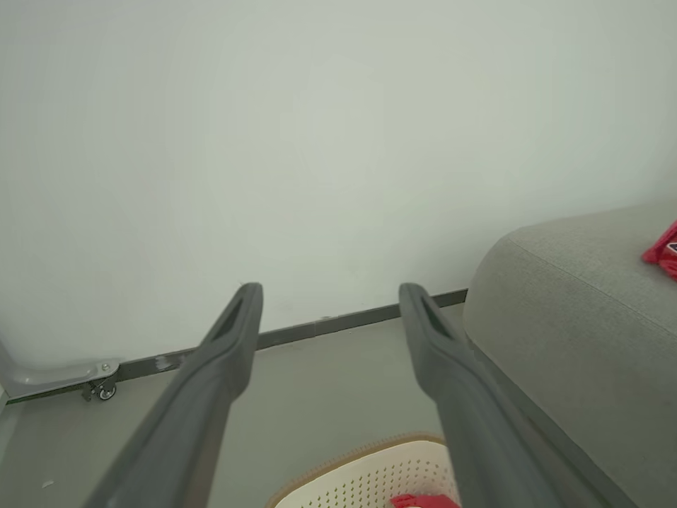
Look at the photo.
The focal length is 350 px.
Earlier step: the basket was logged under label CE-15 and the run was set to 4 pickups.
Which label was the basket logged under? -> The basket was logged under label CE-15.
Would the point at 118,301 be more than 30 cm from the camera in this shot? -> Yes
Tell me how far into the scene the basket located at 367,476 sits, measured from the camera. -> 45.9 cm
Please verify whether the lens is less than 100 cm from the seat located at 593,310. -> Yes
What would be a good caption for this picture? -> Gripper above a pale basket beside grey upholstered furniture
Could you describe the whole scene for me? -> Two grey gripper fingers reach over a grey floor toward a plain pale wall with a dark baseboard. A pale perforated basket with something red in it sits at the bottom, and a grey upholstered piece of furniture with a red item on it is on the right. At the left, a metal foot with a caster wheel stands near the wall.
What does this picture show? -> It shows a gripper's two grey fingers in a room with a pale wall, a perforated basket holding something red, and a grey upholstered piece of furniture with another red item on it.
